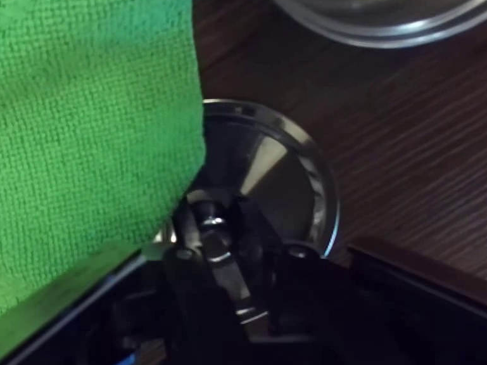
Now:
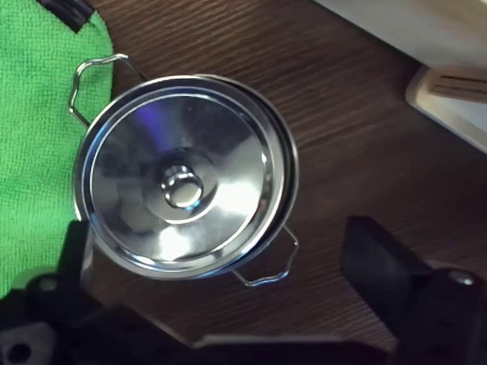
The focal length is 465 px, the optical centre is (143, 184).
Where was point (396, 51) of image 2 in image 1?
out of view
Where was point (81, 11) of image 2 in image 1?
out of view
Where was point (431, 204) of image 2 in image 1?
out of view
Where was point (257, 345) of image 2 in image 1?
on the gripper
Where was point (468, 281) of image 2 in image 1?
on the gripper
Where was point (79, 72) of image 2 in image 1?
out of view
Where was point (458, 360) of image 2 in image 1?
on the gripper
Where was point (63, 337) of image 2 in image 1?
on the gripper
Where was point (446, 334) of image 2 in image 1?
on the gripper
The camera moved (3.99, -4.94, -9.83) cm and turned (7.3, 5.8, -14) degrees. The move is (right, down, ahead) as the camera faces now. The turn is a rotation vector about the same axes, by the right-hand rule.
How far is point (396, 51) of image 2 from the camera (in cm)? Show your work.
In image 1: out of view, so can't triangulate
Depth by eye ~ 23.2 cm
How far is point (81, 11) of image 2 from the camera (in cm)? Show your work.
In image 1: out of view, so can't triangulate
Depth by eye ~ 21.5 cm
